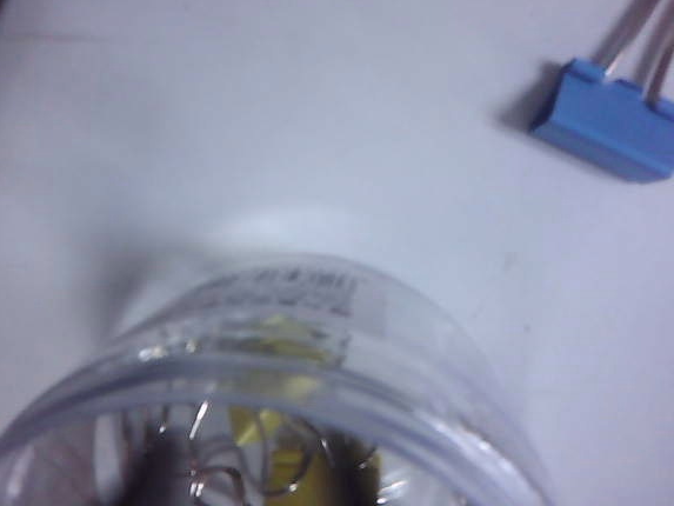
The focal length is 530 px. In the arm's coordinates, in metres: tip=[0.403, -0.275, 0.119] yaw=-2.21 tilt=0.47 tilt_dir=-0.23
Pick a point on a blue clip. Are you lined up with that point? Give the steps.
Blue clip: pixel (601, 120)
Going straight down, the gripper lands at: (296, 373)
Offset right in the picture ≈ 0.060 m
Offset up in the picture ≈ 0.058 m
Picture right, in the arm's axes = (cos(yaw), sin(yaw)) = (cos(-2.21), sin(-2.21)) = (-0.597, -0.803)
Picture up, in the arm's axes = (-sin(yaw), cos(yaw)) = (0.803, -0.597)
Move = offset right * picture right + offset up * picture up = 0.060 * (-0.597, -0.803) + 0.058 * (0.803, -0.597) = (0.011, -0.083) m
New position = tip + move = (0.403, -0.275) + (0.011, -0.083) = (0.414, -0.358) m
Length of the move = sqrt(0.011^2 + (-0.083)^2) = 0.084 m
Lined up (within 0.02 m)? 0.084 >= 0.02, so no
